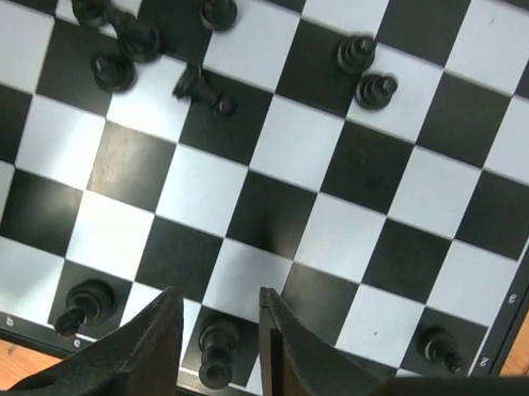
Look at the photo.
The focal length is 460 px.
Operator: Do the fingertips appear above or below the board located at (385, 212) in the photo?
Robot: below
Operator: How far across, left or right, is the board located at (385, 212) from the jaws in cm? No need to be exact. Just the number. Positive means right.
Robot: 7
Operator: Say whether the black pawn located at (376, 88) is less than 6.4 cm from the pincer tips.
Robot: nope
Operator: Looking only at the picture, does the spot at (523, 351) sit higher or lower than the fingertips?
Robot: lower
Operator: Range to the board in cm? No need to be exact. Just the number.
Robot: 20
